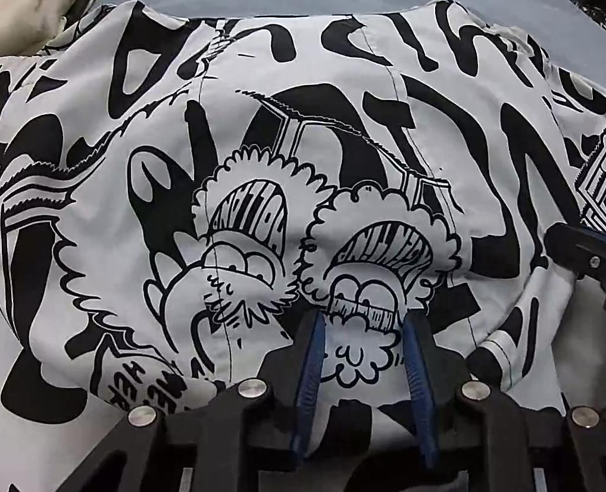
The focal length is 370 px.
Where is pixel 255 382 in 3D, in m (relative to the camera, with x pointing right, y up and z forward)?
(-0.012, -0.033, 0.085)

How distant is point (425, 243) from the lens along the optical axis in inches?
4.86

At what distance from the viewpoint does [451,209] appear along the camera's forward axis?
0.418ft

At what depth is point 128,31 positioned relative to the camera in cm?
16.7

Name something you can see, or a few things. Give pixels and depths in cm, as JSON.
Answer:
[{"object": "printed garment", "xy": [254, 160], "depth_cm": 13.1}]

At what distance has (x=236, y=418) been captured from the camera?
0.236ft

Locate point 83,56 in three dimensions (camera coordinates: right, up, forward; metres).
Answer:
(-0.123, 0.097, 0.151)

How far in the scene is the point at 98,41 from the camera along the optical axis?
0.156 meters

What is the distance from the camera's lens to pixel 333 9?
1.010 feet

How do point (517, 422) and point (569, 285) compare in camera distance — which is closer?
point (517, 422)

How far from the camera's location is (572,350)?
123 millimetres

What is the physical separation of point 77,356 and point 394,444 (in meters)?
0.100

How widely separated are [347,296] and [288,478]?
63 mm

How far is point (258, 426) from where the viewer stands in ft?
0.245

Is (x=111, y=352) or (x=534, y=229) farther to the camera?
(x=534, y=229)

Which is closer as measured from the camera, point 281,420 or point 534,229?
point 281,420

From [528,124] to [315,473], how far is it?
180 millimetres

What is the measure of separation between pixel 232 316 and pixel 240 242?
0.025 m
